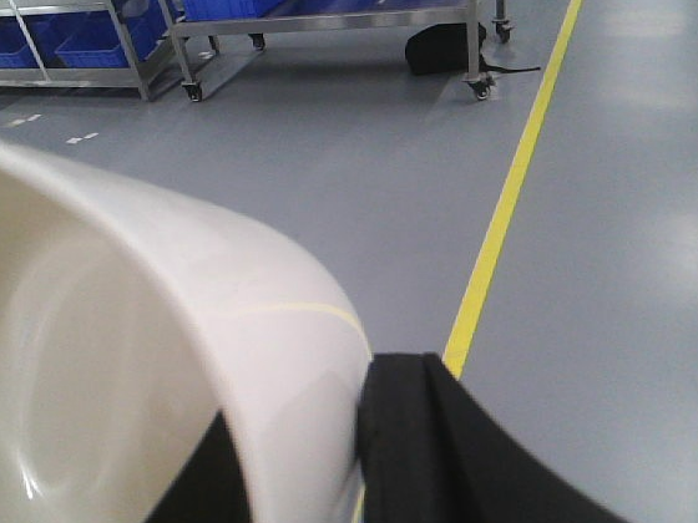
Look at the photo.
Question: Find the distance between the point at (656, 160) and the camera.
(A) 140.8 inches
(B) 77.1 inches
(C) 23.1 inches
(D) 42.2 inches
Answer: (B)

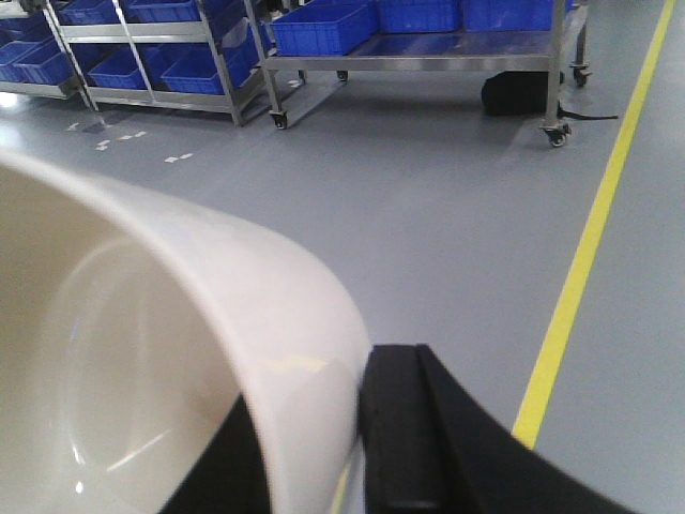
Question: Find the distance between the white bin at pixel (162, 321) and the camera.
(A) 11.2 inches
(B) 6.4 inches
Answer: (B)

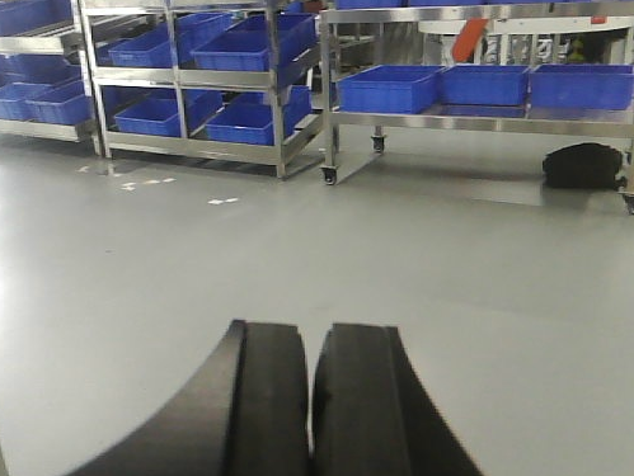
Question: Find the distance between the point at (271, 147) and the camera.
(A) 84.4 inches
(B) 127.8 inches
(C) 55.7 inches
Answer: (B)

